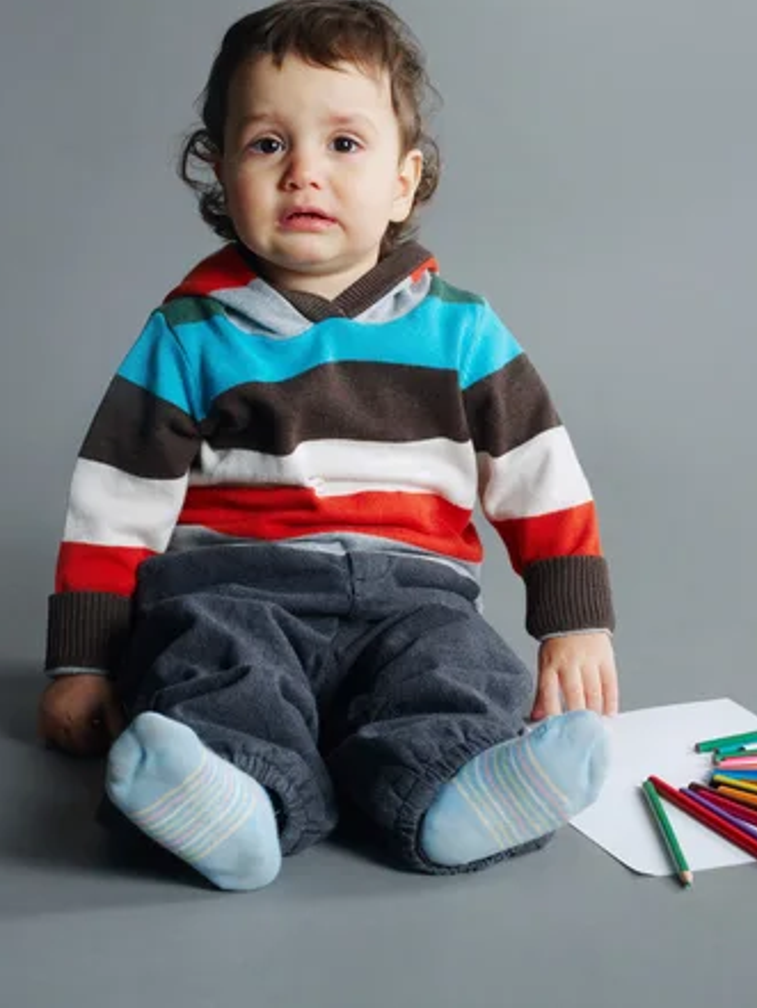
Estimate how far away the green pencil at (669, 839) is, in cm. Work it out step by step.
Edges: (646, 780), (687, 887)
Physical span across the line of sight ~ 9.1 cm
Span in the image = sqrt((687 - 646)**2 + (887 - 780)**2) = 115 px
Focal length ~ 1890 px
Distance = focal length * physical span / span in the image = 1890 * 9.1 / 115 = 149.6 cm
